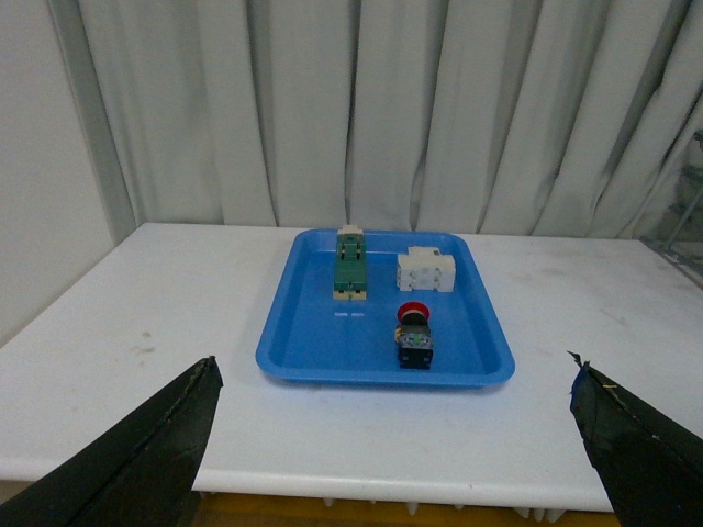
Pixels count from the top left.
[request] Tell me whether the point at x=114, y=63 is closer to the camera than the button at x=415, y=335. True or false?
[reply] False
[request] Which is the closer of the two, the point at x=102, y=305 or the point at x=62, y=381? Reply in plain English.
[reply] Comparing the point at x=102, y=305 with the point at x=62, y=381, the nearer to the camera is the point at x=62, y=381.
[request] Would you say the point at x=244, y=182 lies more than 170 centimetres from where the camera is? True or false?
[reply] False
